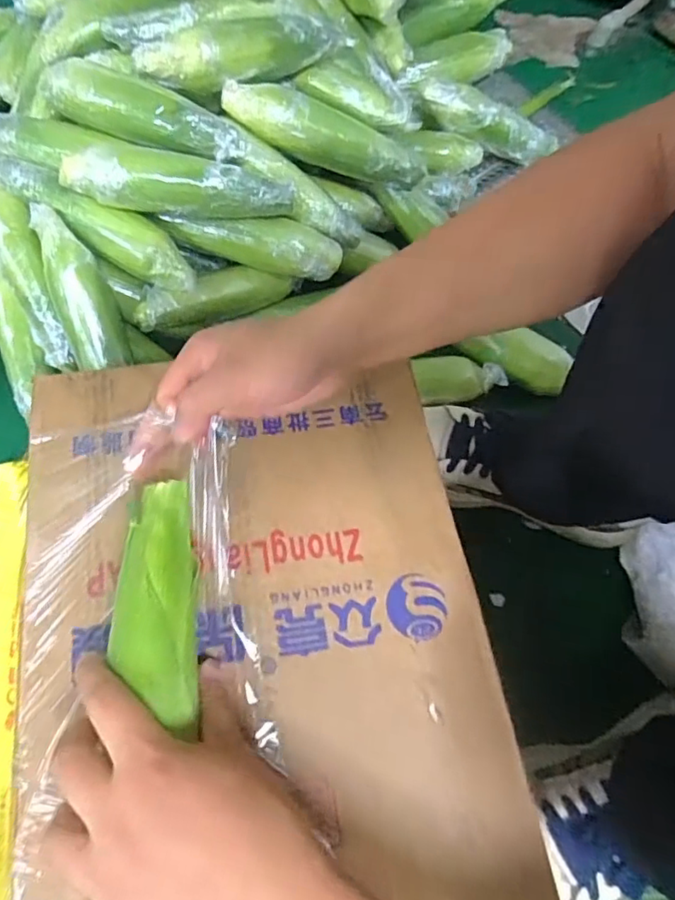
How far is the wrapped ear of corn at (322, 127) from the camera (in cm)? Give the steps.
Opposite edges: (224, 86), (412, 185)
Physical span ≈ 23.5 cm
Apparent span = √((412 − 224)² + (185 − 86)²) = 212 px
Focal length ≈ 540 px
Depth = focal length × physical span / apparent span = 540 × 23.5 / 212 = 59.9 cm
